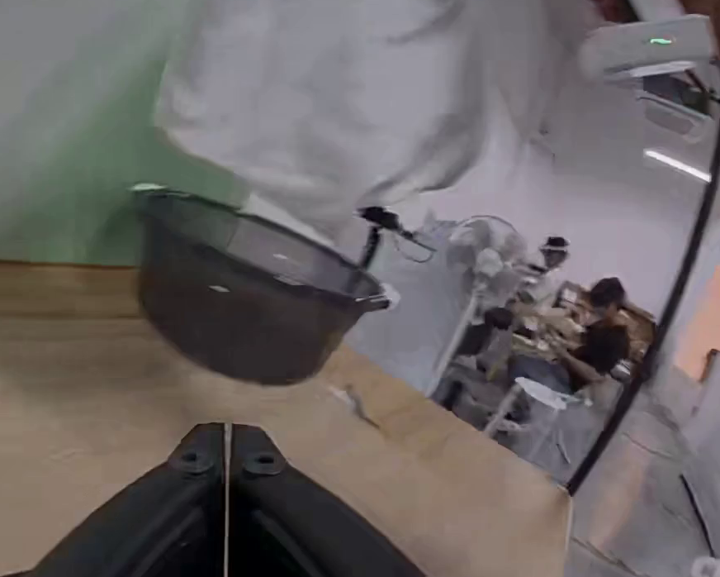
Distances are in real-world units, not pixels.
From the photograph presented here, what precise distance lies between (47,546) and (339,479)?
0.30 meters

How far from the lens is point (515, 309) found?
3.83 metres

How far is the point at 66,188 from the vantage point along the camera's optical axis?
0.54 meters

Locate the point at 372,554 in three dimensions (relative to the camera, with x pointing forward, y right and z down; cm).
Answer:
(6.9, 0.4, 4.2)

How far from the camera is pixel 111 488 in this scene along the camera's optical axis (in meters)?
0.30

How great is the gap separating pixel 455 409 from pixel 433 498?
7.971ft

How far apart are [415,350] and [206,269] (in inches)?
83.01

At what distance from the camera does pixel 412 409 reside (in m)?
0.73

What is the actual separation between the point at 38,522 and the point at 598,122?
29.698ft

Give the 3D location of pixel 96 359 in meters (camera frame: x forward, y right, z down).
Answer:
(0.439, -0.272, 0.083)

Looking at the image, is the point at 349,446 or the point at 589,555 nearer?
the point at 349,446

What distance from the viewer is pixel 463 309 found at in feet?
7.33

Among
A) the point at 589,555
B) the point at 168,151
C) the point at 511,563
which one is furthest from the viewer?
the point at 589,555

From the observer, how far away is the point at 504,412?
253.0 cm

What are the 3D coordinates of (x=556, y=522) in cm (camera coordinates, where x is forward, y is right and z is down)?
(56.9, 27.8, 31.3)

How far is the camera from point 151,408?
1.369ft

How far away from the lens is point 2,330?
382 millimetres

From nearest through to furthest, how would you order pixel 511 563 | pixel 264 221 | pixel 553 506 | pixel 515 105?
1. pixel 511 563
2. pixel 553 506
3. pixel 264 221
4. pixel 515 105

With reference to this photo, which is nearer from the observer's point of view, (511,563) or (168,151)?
(511,563)

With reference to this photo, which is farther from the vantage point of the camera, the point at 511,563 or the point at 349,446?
the point at 349,446

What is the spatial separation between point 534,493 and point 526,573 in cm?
20.1

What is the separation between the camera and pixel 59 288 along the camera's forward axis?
0.53 metres

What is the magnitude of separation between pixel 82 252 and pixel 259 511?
26.32 inches
